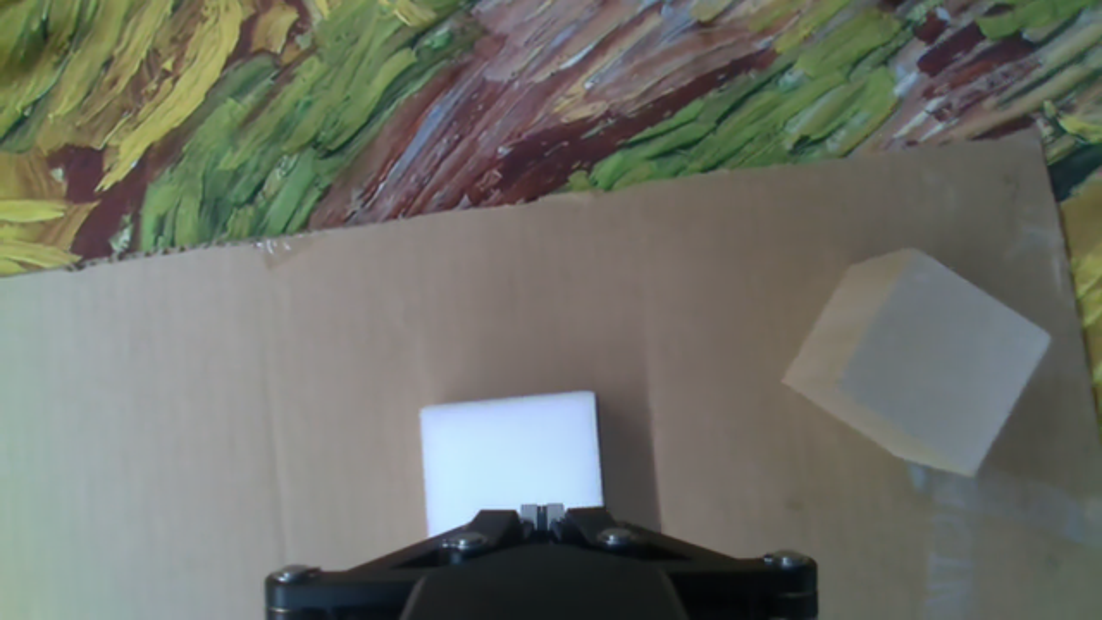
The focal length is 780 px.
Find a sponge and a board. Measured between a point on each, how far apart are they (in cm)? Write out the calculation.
Sponge: at (513, 457), depth ≈ 29.8 cm
Board: at (209, 414), depth ≈ 33.5 cm
Difference across the image ≈ 13.3 cm
Depth difference = 33.5 - 29.8 = 3.7 cm
Distance = sqrt(difference across the image^2 + depth difference^2) = sqrt(13.3^2 + 3.7^2) = 13.8 cm
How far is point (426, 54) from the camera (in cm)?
34.9
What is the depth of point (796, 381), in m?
0.320
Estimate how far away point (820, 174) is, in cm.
34.4
